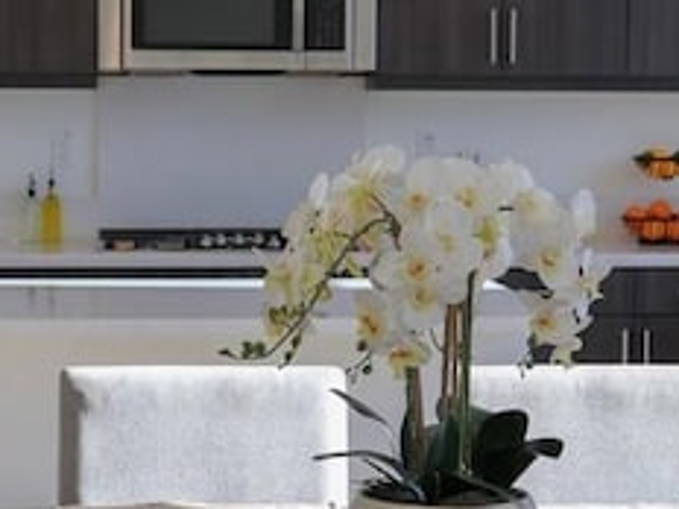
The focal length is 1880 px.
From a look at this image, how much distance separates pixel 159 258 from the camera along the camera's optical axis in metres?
5.56

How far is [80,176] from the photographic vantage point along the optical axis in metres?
6.03

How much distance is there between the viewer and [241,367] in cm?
298

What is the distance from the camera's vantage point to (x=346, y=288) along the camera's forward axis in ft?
12.7

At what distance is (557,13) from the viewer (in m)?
5.82

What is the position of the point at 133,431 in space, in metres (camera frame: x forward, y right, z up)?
(2.75, -0.30, -0.26)

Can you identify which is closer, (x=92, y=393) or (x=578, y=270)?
(x=578, y=270)

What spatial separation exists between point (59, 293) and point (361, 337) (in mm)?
1838

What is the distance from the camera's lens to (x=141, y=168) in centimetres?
603

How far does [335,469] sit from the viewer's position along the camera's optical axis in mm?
2828

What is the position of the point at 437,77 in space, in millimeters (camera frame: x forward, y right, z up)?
(5808, 301, 546)

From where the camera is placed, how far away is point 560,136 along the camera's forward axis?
243 inches

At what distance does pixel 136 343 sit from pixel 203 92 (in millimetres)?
2489

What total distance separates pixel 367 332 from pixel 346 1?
3.77 m

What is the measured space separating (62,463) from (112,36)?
3.08m

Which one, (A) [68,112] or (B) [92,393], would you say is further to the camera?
(A) [68,112]

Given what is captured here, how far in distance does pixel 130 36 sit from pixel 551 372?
3.06 m

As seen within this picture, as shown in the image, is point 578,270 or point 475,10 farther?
point 475,10

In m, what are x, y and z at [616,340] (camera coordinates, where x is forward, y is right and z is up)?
(5.63, 0.82, -0.26)

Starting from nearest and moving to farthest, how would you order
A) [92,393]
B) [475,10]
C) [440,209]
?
[440,209] < [92,393] < [475,10]

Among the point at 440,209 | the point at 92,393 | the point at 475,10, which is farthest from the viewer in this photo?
the point at 475,10

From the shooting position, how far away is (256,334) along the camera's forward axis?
341 centimetres

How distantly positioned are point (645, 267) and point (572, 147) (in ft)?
2.34
